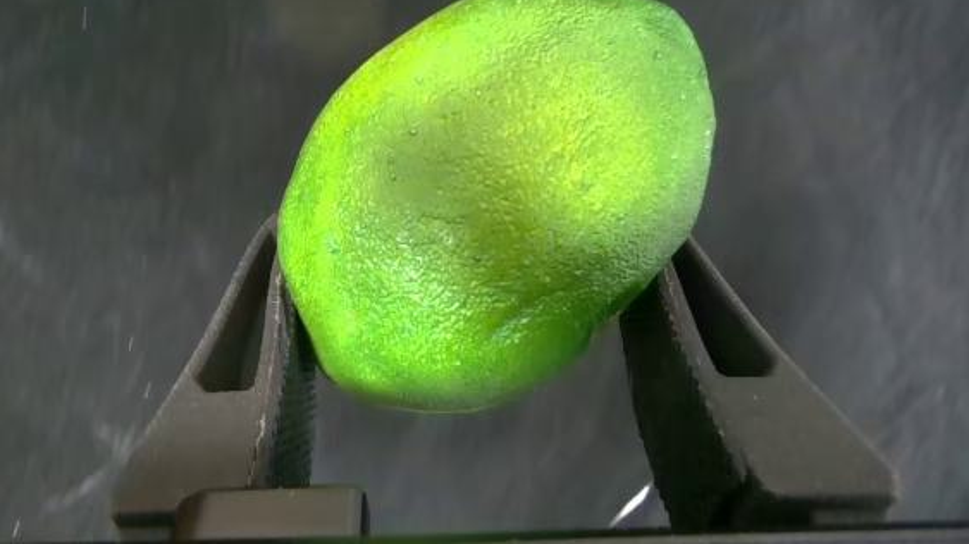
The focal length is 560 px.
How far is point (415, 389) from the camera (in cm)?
7.0
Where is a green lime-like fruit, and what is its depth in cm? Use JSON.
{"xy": [498, 183], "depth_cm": 6.5}
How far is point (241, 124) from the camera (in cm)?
14.1
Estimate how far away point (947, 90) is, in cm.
21.7
